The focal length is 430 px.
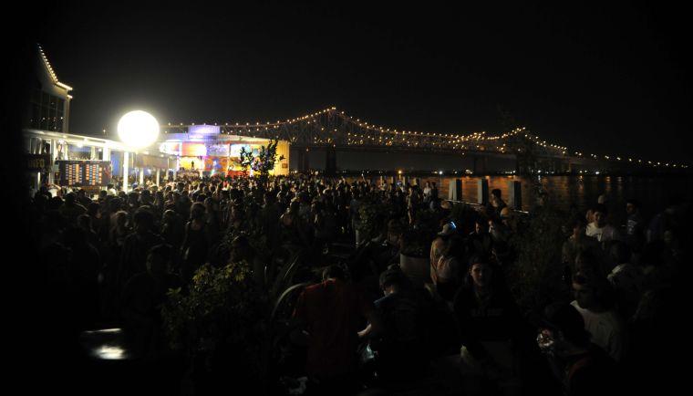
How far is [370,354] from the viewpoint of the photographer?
4039 millimetres

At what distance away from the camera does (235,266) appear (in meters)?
2.89

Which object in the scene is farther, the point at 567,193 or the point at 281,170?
the point at 567,193

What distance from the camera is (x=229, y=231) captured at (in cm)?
658

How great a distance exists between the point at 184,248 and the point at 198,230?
0.97 ft

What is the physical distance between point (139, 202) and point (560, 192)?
187ft

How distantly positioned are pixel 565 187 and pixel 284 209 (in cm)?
7237

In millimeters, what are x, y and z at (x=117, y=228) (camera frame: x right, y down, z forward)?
(-3324, 443, 6242)

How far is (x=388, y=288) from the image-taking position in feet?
12.4

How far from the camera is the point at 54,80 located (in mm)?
23094

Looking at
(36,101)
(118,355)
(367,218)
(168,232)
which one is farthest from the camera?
(36,101)

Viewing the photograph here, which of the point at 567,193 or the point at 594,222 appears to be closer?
the point at 594,222

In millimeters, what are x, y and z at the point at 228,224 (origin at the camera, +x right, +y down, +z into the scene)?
(-2217, 505, 8086)

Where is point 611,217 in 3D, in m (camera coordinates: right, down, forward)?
(4.46, 0.33, 7.24)

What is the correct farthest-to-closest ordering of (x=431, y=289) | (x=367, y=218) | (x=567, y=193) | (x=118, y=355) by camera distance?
(x=567, y=193)
(x=367, y=218)
(x=431, y=289)
(x=118, y=355)

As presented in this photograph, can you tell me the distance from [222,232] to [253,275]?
375 centimetres

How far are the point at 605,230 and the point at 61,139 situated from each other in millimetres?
15111

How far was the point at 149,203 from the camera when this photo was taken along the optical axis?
30.0 feet

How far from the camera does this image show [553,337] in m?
3.37

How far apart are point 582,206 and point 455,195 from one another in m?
23.2

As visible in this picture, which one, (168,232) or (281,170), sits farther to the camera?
(281,170)

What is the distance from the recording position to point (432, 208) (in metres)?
9.77

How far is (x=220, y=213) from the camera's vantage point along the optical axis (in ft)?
29.1
